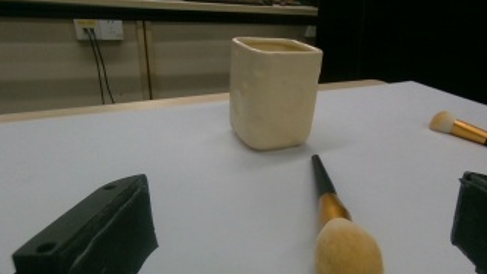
Would the cup located at 275,92 make it through a 7 cm-wide passage?

no

What is the maximum extent of the cup located at 275,92? Use a full sentence.

The longest measurement of the cup located at 275,92 is around 13.5 cm.

Kindly provide the distance between the fat brush located at 340,243 and the cup located at 275,92. Use a full sentence.

The estimated distance from the cup located at 275,92 to the fat brush located at 340,243 is 18.5 cm.

What's the z-distance of the fat brush located at 340,243 from the camera? Use a full sentence.

From the lens, the fat brush located at 340,243 is about 18.5 cm away.

Find the distance between the cup located at 275,92 and the camera. Use a full sentence.

The photo places the cup located at 275,92 at a depth of 32.1 cm.

